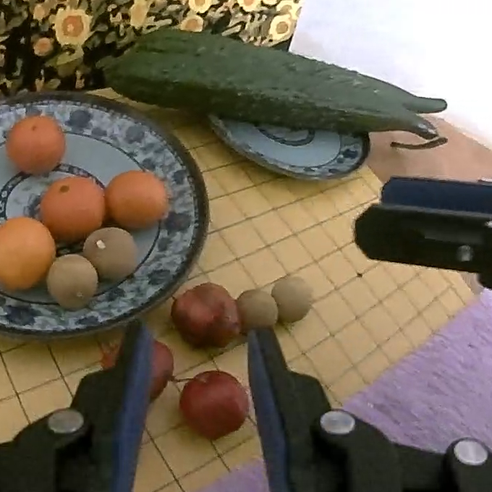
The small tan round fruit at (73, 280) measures 2.4 cm across.
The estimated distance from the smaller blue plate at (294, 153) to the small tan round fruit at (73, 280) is 20.1 cm.
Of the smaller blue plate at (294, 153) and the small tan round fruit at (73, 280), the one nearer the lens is the small tan round fruit.
